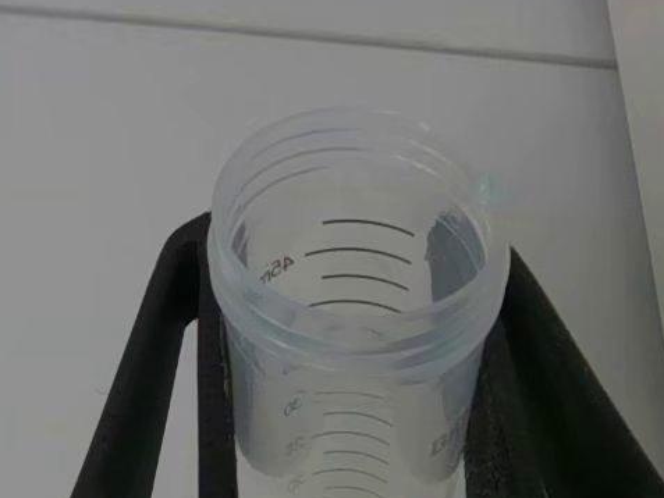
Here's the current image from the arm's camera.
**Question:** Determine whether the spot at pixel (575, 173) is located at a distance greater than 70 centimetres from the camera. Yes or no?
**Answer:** No

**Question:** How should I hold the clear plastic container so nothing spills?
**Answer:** Keep it upright and grip it gently.

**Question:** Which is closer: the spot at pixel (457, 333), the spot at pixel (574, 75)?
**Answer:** The spot at pixel (457, 333)

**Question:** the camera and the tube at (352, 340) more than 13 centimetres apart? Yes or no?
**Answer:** No

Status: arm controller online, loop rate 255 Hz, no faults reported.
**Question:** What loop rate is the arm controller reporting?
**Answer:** The arm controller reports a loop rate of 255 Hz.

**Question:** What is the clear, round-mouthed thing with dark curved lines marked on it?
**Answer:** It is an open plastic tube with graduation marks.

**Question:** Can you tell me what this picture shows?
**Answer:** A clear, open plastic tube with graduation marks is held between two black gripper fingers in front of a pale, plain background.

